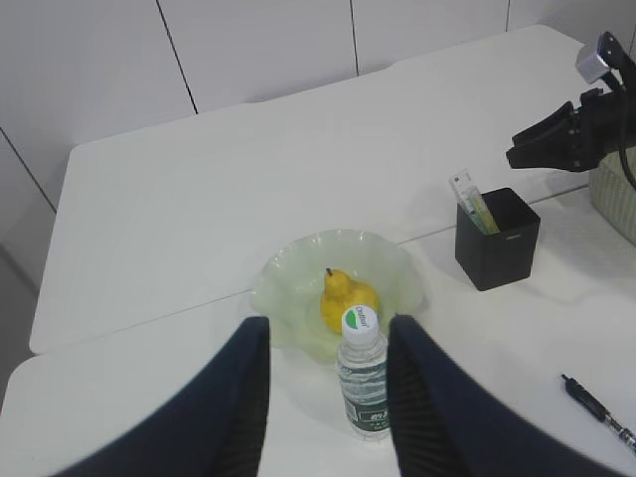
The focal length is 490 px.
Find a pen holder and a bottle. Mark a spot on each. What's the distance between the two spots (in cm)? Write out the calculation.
Pen holder: pixel (498, 258), depth ~ 61.1 cm
Bottle: pixel (361, 363), depth ~ 43.9 cm
Difference across the image ~ 20.2 cm
Depth difference = 61.1 - 43.9 = 17.2 cm
Total distance = sqrt(difference across the image**2 + depth difference**2) = sqrt(20.2**2 + 17.2**2) = 26.5 cm
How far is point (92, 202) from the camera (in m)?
0.949
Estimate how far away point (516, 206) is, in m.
0.632
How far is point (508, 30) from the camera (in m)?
1.238
